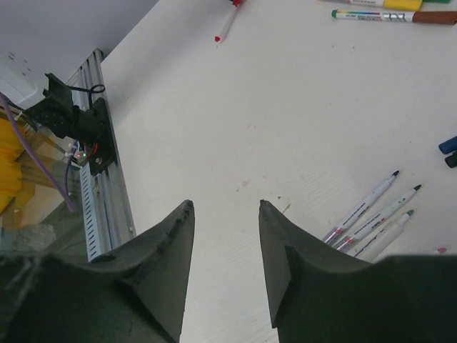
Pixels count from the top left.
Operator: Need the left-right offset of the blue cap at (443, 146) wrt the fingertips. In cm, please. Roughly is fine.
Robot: Looks like 20 centimetres to the right.
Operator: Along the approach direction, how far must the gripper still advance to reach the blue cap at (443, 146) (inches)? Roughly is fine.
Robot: 4 inches or so.
